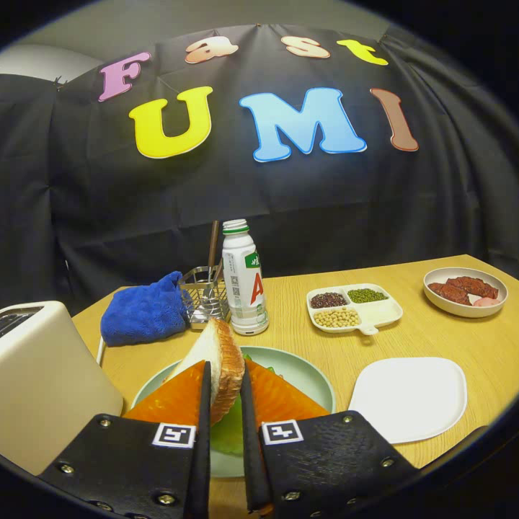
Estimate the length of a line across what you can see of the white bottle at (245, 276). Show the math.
Real size: about 5.5 cm
Endpoints: (225, 279), (261, 274)
Apparent size = sqrt((261 - 225)^2 + (279 - 274)^2) = 36 px
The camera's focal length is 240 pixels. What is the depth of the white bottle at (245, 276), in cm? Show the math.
Distance = focal length * real size / apparent size = 240 * 5.5 / 36 = 36.7 cm
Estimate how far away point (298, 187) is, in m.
0.63
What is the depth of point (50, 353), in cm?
13.2
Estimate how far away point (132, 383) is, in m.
0.28
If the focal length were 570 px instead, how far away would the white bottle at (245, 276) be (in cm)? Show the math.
Distance = focal length * real size / apparent size = 570 * 5.5 / 36 = 87.1 cm
